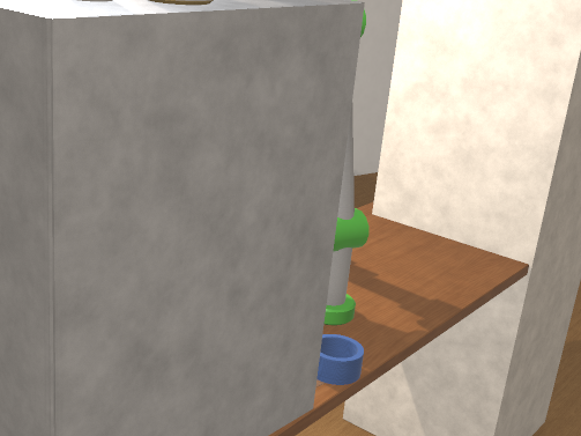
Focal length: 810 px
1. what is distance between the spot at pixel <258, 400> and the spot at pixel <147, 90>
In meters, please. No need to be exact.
0.6 metres
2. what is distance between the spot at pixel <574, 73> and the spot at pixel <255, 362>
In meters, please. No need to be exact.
1.1 metres
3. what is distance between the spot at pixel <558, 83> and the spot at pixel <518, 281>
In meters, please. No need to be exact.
0.5 metres
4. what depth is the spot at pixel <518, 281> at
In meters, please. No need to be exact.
2.1 metres
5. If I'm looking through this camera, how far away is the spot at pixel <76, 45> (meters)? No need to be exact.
0.8 metres
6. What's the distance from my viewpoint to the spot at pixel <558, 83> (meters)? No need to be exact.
1.9 metres
